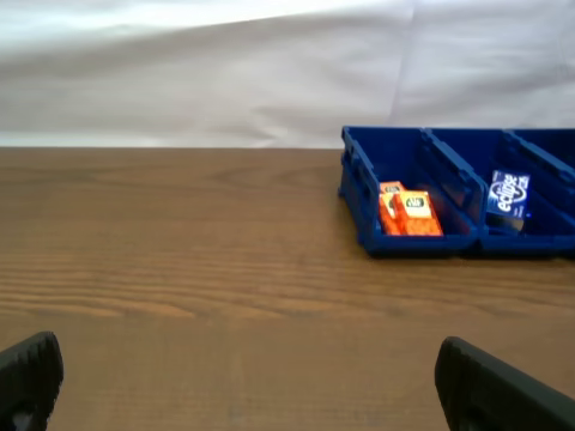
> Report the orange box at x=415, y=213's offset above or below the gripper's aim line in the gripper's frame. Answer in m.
Go 0.095 m down.
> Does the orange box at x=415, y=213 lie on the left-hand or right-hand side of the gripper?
right
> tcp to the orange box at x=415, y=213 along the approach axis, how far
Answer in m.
Close to 0.284 m.
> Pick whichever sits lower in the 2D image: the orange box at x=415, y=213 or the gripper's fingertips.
In the 2D image, the gripper's fingertips appear lower than the orange box at x=415, y=213.
